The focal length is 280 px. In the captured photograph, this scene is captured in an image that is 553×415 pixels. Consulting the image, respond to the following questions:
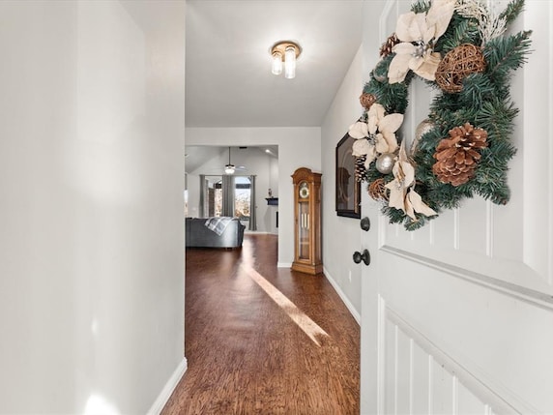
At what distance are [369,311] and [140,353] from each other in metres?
1.03

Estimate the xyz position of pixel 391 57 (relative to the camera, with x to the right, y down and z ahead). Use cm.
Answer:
(34, -44, 82)

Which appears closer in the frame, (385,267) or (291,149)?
(385,267)

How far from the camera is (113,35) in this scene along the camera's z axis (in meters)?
1.05

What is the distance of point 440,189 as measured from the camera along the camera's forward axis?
2.15ft

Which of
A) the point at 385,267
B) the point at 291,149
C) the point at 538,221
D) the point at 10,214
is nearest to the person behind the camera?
the point at 538,221

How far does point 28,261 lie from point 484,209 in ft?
3.56

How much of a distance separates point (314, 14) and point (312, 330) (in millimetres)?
2486

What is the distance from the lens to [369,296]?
1.15 metres

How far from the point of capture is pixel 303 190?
15.0ft

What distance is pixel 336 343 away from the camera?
2129 millimetres

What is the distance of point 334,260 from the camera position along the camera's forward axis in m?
3.63

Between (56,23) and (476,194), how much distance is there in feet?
3.87

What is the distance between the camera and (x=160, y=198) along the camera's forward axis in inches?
58.3

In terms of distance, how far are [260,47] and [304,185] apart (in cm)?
243

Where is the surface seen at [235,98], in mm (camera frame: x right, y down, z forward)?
(-540, -1436, 3627)

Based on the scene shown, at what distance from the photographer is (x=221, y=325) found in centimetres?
242

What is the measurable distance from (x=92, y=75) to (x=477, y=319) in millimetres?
1296

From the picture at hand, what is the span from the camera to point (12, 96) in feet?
2.15

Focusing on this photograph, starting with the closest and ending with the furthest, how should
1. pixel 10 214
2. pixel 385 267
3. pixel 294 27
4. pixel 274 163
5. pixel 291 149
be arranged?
pixel 10 214 < pixel 385 267 < pixel 294 27 < pixel 291 149 < pixel 274 163

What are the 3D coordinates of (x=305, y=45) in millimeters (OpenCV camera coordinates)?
(251, -1425, 2441)

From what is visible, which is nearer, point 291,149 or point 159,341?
point 159,341

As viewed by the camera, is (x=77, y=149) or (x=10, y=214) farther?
(x=77, y=149)
